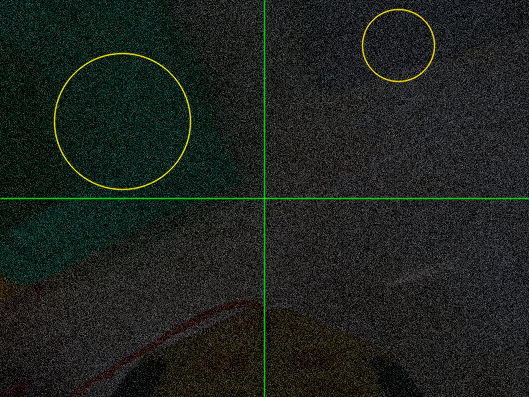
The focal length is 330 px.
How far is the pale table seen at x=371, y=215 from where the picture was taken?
0.156 metres.
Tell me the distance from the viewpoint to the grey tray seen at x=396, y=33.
0.139 metres.
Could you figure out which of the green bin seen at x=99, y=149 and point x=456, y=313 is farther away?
The green bin seen at x=99, y=149.
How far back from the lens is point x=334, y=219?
0.160 metres.
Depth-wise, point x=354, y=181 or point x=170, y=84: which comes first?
Point x=170, y=84.
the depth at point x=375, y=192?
0.158 metres.
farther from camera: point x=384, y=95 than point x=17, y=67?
No.
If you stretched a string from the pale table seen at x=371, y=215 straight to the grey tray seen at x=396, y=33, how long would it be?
0.081 metres.
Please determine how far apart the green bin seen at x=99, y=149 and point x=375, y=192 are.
0.163 metres.
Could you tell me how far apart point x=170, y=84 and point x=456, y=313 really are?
0.151 metres.
